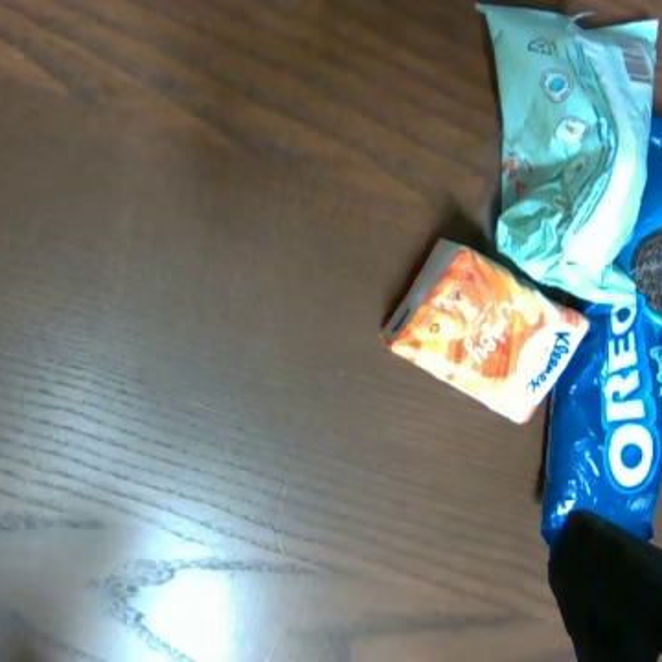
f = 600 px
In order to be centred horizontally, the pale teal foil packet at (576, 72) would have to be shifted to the left.
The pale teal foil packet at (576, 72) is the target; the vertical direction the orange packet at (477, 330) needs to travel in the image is up.
